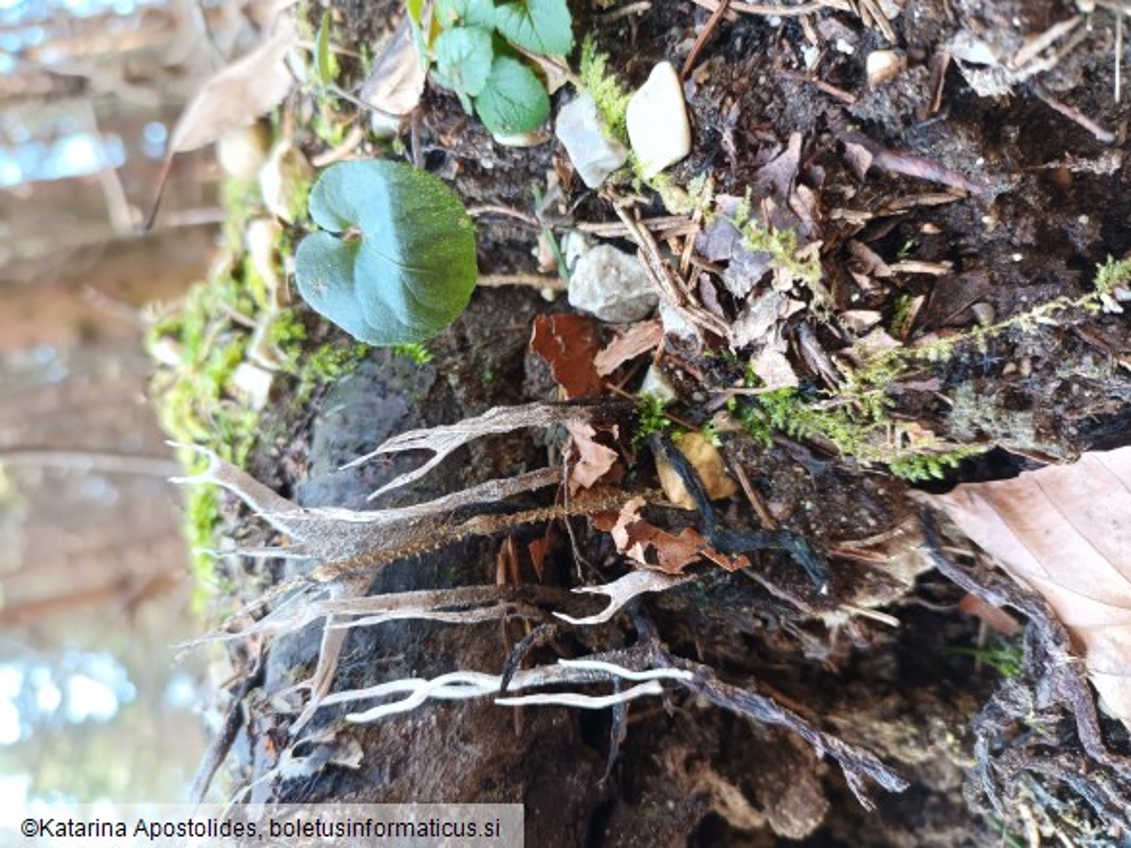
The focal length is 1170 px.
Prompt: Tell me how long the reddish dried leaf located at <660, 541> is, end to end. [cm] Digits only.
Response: 2.0

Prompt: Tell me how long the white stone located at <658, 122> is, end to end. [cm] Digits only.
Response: 1.4

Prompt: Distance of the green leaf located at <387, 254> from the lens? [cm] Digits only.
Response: 15.2

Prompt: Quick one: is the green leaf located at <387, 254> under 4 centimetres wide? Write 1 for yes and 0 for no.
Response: 1

